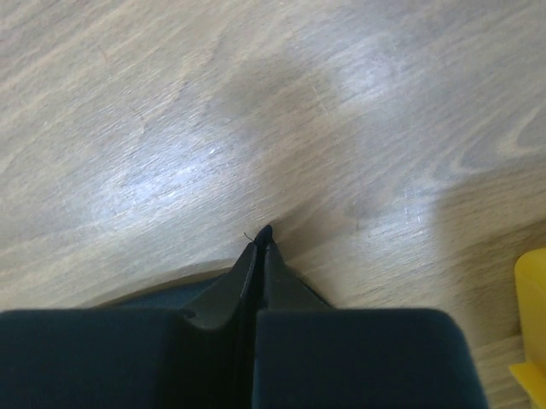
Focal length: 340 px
Q: Tell me the distance from the viewpoint to the spot at (346, 193). I need it in mm. Roughly is fine.
A: 143
Q: Give an estimate of the distance between the spot at (346, 193) and the spot at (496, 370). I need it in mm. Roughly is fine.
A: 115
Q: Calculate the distance from the spot at (144, 208) to the spot at (187, 43). I need it in mm. Roughly is fine.
A: 73
Q: For this image, determine the depth of the spot at (496, 370). I need it in mm. Roughly is fine.
A: 160
Q: camera to the spot at (144, 208) distance pls
I need it in mm. Roughly is fine.
A: 153
Q: how far the spot at (408, 233) from the spot at (342, 149)
I need it in mm. Roughly is fine.
A: 47
Q: What distance is the spot at (187, 43) from the camera at (mm)? Roughly is fine.
A: 132
